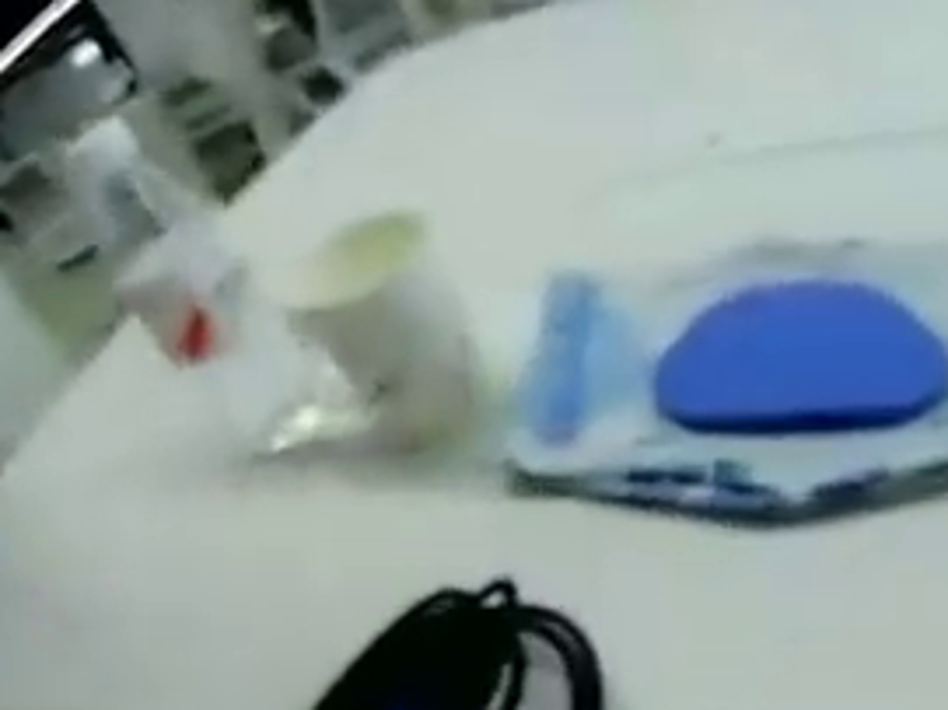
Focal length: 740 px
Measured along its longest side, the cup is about 97 mm.
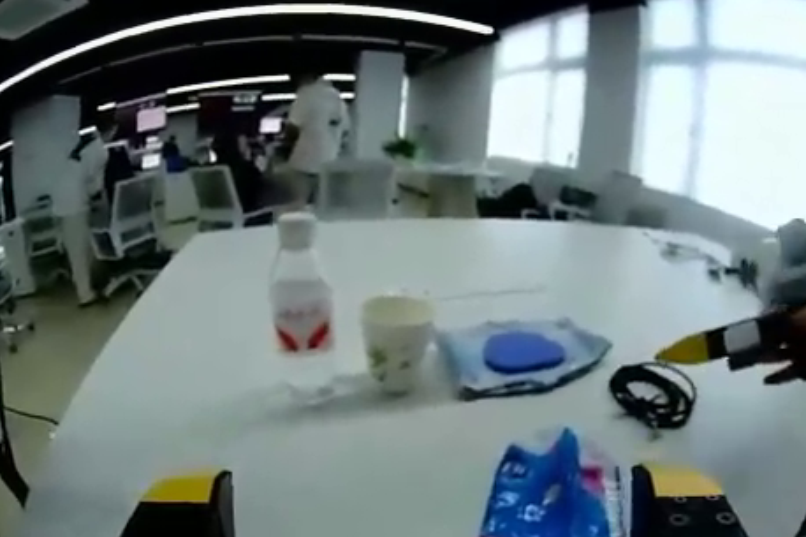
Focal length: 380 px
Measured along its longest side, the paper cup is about 99 mm.
